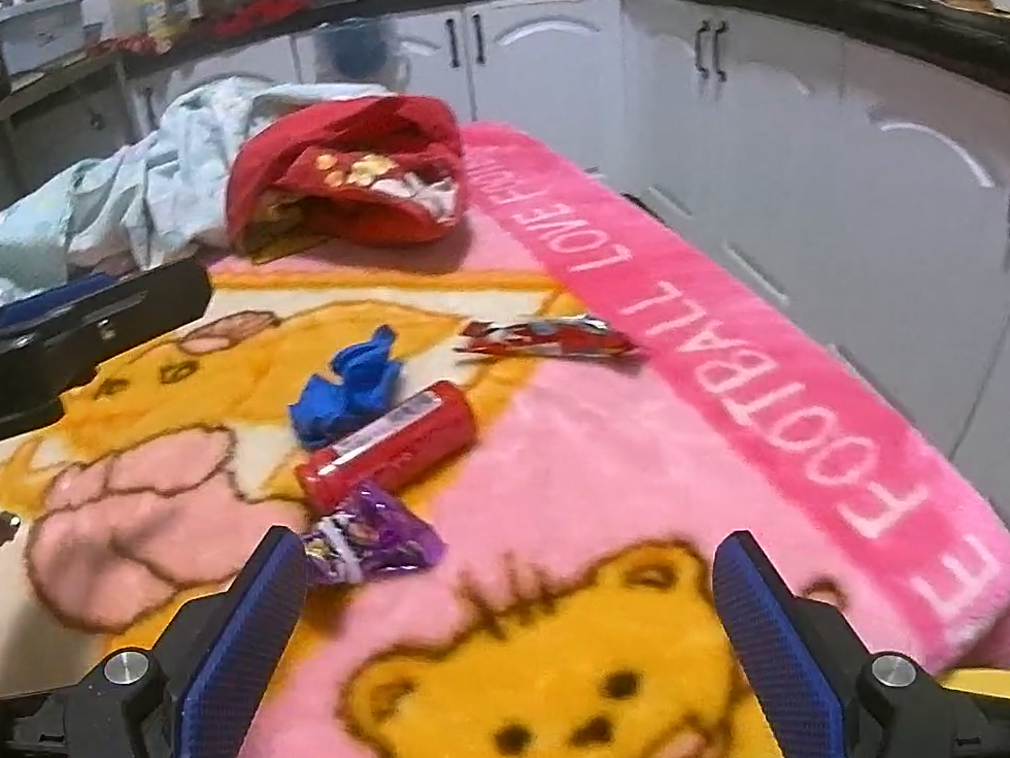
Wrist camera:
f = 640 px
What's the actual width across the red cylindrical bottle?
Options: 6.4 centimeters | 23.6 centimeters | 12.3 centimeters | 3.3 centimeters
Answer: 3.3 centimeters
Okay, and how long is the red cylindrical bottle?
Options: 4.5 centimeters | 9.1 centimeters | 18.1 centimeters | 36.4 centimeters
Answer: 9.1 centimeters
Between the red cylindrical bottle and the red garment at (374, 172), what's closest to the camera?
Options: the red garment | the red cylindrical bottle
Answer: the red cylindrical bottle
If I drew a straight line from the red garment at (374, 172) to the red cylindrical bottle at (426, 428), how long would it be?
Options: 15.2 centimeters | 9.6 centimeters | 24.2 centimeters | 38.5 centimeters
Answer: 24.2 centimeters
